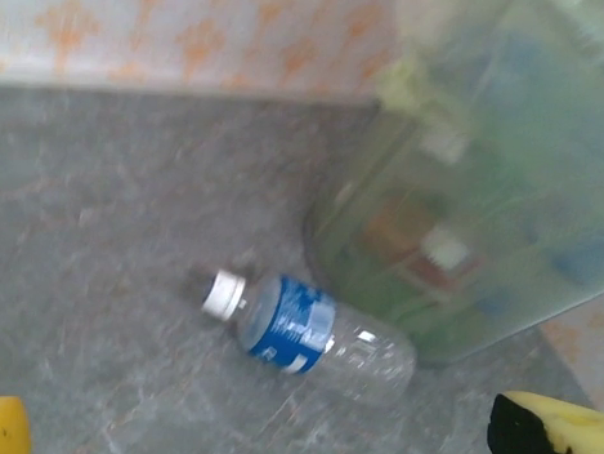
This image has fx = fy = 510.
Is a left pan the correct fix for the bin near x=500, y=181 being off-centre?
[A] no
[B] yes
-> [A]
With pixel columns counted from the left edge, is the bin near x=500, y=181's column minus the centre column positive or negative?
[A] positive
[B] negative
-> [A]
